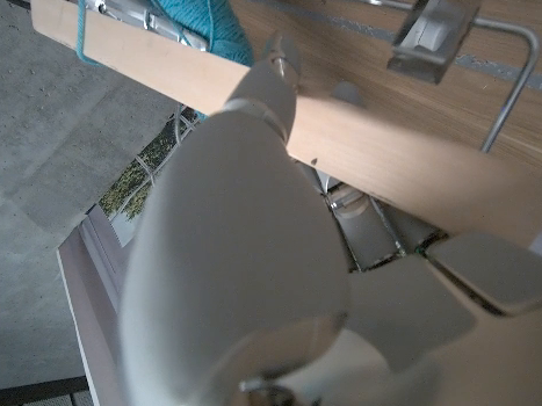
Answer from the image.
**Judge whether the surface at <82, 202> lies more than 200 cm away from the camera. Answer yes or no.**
No

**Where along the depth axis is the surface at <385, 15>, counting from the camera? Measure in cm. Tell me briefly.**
It's roughly 37.5 cm from the lens.

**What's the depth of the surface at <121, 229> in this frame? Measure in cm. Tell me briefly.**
Looks like 87.3 cm.

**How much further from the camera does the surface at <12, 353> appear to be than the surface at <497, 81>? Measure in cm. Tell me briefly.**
The surface at <12, 353> is farther by 81.9 cm.

